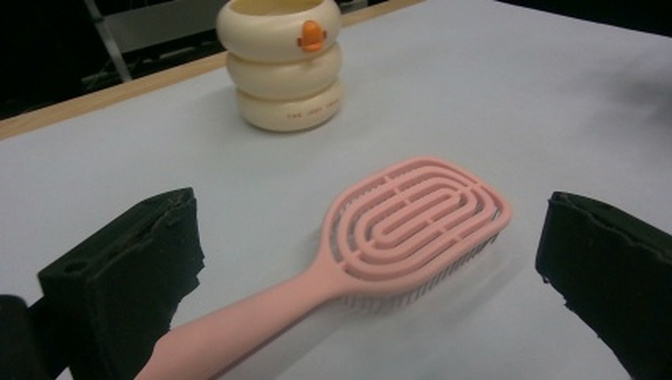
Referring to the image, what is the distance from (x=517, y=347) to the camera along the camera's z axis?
171 millimetres

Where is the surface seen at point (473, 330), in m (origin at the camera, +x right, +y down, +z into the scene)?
(0.071, 0.073, 0.179)

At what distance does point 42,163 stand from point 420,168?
1.047 ft

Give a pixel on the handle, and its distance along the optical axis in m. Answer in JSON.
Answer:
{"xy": [240, 325], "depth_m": 0.159}

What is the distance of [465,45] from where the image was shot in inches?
17.59

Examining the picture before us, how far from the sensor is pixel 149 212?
75mm

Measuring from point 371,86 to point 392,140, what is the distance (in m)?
0.102

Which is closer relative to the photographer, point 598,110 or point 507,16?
point 598,110

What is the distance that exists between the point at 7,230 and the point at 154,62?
1.841m

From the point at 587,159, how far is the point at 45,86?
1.861 metres

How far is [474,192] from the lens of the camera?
0.213 metres

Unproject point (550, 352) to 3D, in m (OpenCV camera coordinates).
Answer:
(0.106, 0.080, 0.169)

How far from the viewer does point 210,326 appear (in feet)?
0.509

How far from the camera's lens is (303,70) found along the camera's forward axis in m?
0.276

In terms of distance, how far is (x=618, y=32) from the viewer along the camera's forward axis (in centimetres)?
46.0

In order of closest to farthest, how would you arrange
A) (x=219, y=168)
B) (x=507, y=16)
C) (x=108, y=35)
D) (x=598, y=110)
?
(x=219, y=168)
(x=598, y=110)
(x=507, y=16)
(x=108, y=35)

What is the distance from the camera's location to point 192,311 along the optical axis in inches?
7.57

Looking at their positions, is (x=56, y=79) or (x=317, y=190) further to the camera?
(x=56, y=79)
